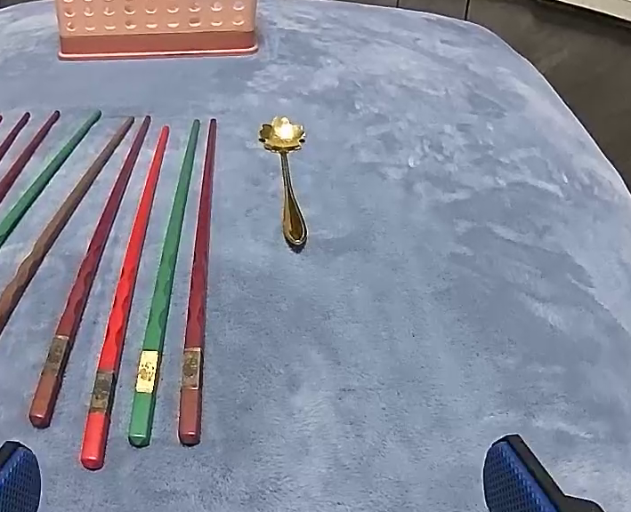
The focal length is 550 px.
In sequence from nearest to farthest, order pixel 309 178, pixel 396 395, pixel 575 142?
pixel 396 395
pixel 309 178
pixel 575 142

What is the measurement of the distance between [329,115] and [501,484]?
315 mm

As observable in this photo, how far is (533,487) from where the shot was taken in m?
0.090

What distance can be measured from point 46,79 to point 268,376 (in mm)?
349

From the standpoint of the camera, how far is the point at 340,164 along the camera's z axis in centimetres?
33.0

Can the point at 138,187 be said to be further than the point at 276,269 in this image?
Yes

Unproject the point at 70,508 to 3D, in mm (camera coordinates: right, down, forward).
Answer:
(-79, 82, 154)

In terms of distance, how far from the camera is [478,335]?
0.235m

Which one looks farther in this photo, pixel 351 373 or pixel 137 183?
pixel 137 183

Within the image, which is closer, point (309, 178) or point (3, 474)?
point (3, 474)

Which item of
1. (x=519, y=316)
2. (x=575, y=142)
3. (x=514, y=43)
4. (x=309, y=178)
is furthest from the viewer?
(x=514, y=43)

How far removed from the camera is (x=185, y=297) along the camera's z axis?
23.4 cm

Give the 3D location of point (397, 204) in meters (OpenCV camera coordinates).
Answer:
(0.045, -0.029, 0.304)

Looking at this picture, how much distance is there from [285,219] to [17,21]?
0.517 meters

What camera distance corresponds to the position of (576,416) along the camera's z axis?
20.5 cm

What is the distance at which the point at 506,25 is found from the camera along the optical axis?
0.858m

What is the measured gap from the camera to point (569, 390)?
0.706ft

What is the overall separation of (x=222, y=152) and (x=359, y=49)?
24.5 centimetres

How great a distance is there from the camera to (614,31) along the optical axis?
0.851 meters

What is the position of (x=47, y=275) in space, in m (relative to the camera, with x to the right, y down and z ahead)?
(-0.123, 0.008, 0.234)

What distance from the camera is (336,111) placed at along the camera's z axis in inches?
15.25

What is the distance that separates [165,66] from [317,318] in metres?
0.305

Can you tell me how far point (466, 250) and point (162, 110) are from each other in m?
0.228
